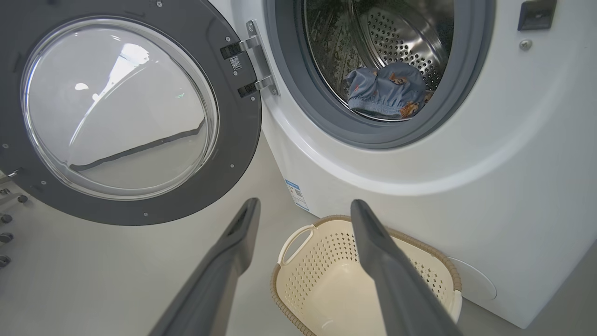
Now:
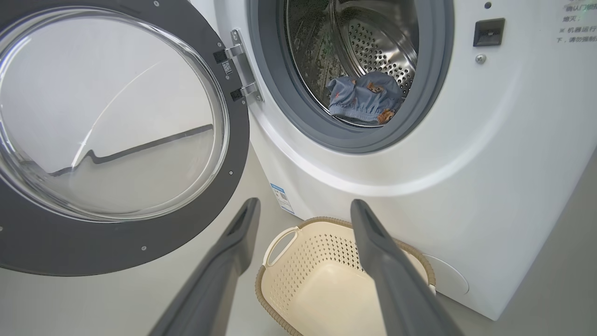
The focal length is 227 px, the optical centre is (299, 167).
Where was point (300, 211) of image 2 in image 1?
[316, 208]
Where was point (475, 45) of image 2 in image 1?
[519, 29]
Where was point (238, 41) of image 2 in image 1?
[253, 32]
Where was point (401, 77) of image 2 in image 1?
[423, 68]
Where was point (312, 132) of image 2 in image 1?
[329, 127]
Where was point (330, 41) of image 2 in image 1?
[348, 31]
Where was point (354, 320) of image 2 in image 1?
[371, 322]
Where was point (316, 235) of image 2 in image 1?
[333, 234]
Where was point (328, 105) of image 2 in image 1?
[347, 99]
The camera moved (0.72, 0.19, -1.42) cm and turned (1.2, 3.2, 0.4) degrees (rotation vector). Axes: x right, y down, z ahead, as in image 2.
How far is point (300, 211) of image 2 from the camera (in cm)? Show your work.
Same point in image 1: (316, 208)
Lens distortion: small
Without the rotation = (316, 208) rotated by (-1.2, -3.2, -0.4) degrees = (304, 213)
Shift in x = 304 - 300 = 4 px, too small to triangulate
Depth by eye ≈ 61.7 cm
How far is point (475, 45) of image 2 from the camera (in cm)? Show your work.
Same point in image 1: (519, 29)
Lens distortion: too large to triangulate
Depth by eye ≈ 19.3 cm
